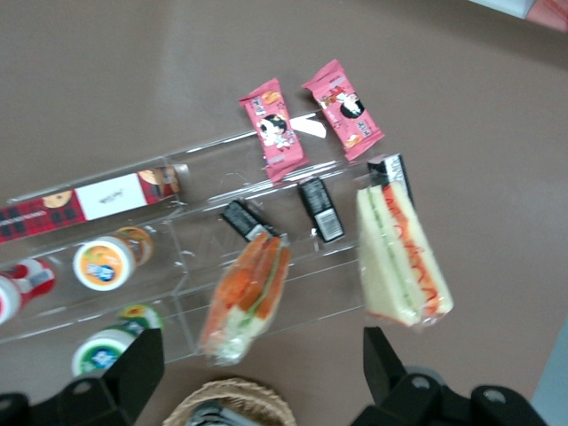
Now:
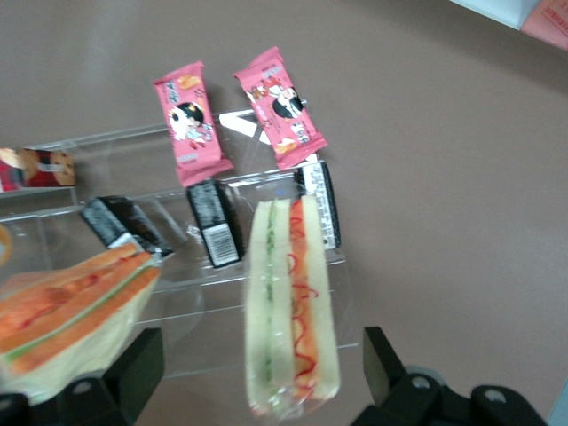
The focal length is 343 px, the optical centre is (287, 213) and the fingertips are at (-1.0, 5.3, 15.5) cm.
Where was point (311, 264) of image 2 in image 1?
[413, 230]
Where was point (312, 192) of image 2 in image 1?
[393, 178]
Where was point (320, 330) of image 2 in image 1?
[433, 272]
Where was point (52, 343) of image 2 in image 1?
[266, 301]
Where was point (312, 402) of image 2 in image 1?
[439, 315]
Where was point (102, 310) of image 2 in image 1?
[276, 279]
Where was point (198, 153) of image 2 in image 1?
[284, 154]
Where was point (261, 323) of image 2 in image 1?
[391, 272]
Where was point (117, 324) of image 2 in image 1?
[282, 288]
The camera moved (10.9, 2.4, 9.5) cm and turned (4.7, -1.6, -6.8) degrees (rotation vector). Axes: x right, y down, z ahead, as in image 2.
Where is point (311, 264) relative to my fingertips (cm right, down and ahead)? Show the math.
Match in image 1: (413, 230)
Lens distortion: small
Without the rotation = (413, 230) rotated by (-4.7, 1.6, 6.8) degrees = (421, 274)
Shift in x = 421 - 311 = 110 px
Pixels from centre = 421 - 287 = 134 px
Depth = (focal length * move right - pixels from centre * move ahead) / shift = (343 * 10.9 - 134 * 9.5) / 110 = (3738.7 - 1273) / 110 = 2465.7 / 110 = 22.4 cm
Right of the camera = (x - centre x) * depth / focal length = (311 - 287) * 22.4 / 343 = 1.6 cm
Down from the camera = (y - centre y) * depth / focal length = (264 - 213) * 22.4 / 343 = 3.3 cm
Offset = (right, down, depth) - fingertips = (1.6, 3.3, 22.4) - (-1.0, 5.3, 15.5) = (2.6, -2.0, 6.9) cm
Between the fingers? no
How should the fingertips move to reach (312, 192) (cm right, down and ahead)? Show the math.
Match in image 1: (393, 178)
Lens distortion: small
Without the rotation = (393, 178) rotated by (-4.7, 1.6, 6.8) degrees = (405, 219)
Shift in x = 405 - 312 = 93 px
Pixels from centre = 405 - 287 = 118 px
Depth = (focal length * move right - pixels from centre * move ahead) / shift = (343 * 10.9 - 118 * 9.5) / 93 = (3738.7 - 1121) / 93 = 2617.7 / 93 = 28.1 cm
Right of the camera = (x - centre x) * depth / focal length = (312 - 287) * 28.1 / 343 = 2.0 cm
Down from the camera = (y - centre y) * depth / focal length = (192 - 213) * 28.1 / 343 = -1.7 cm
Offset = (right, down, depth) - fingertips = (2.0, -1.7, 28.1) - (-1.0, 5.3, 15.5) = (3.0, -7.0, 12.6) cm
Between the fingers? no
